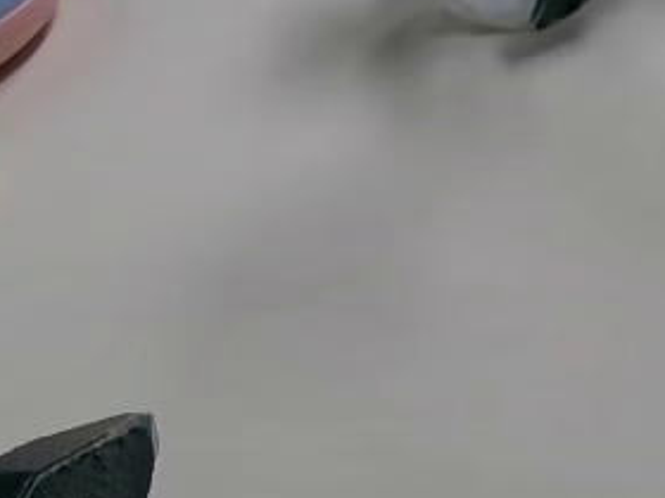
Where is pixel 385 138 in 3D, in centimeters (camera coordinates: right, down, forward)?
(1.8, -3.5, 31.1)

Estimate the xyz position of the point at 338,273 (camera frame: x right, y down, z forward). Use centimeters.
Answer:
(0.2, 0.7, 25.8)

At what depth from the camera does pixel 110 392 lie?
23.7cm

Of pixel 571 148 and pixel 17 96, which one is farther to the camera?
pixel 17 96

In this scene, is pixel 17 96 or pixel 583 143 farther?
pixel 17 96

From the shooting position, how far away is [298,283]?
0.847 feet

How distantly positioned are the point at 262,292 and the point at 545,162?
9.6 cm

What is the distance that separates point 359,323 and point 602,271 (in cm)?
6.4

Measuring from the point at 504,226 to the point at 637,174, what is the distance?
0.147ft

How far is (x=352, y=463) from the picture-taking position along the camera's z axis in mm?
203

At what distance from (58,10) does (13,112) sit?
86 mm

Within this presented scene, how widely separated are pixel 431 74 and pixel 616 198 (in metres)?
0.099

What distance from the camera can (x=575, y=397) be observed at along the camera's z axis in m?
0.207

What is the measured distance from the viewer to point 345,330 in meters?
0.238

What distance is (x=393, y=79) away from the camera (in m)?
0.342

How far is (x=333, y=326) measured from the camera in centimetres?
24.1

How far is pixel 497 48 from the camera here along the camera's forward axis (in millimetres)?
346

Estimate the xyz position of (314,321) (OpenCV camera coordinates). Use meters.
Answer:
(-0.005, 0.019, 0.244)

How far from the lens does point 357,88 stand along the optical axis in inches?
13.41

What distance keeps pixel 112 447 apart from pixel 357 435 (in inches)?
4.93
